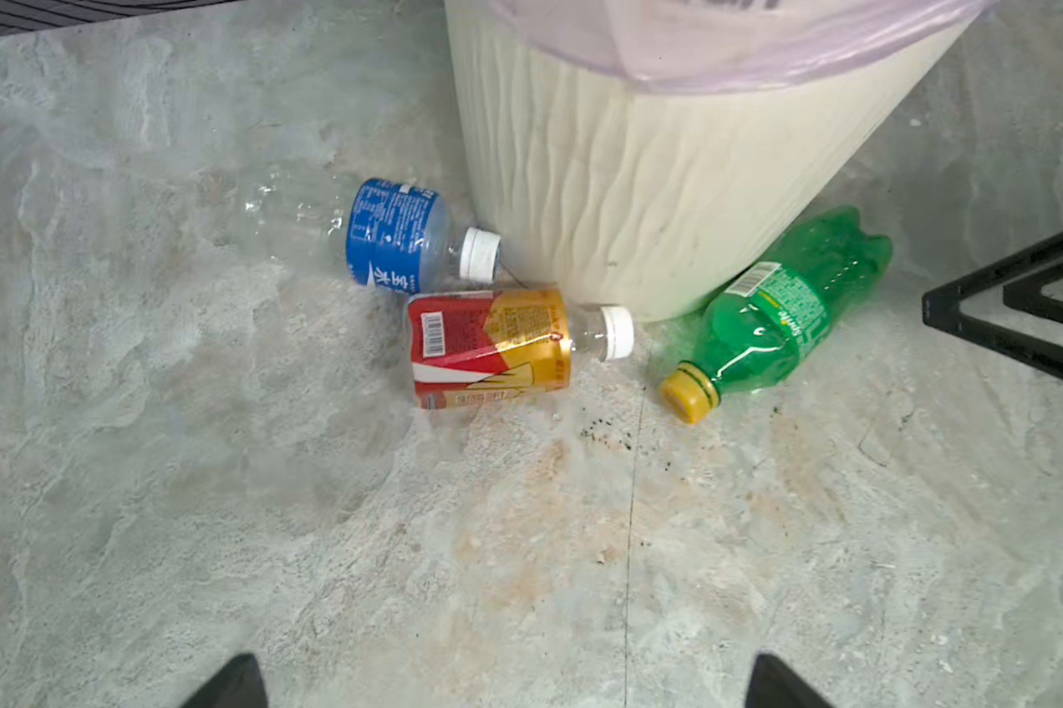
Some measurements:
(1) Would turning the camera to the right make the green bottle at pixel <770, 317> drift toward the edge of the frame?
Solution: No
(2) If the gripper is at the image centre, which way, right or left, must it move in the image to reach the green bottle at pixel <770, 317>?
Solution: Right
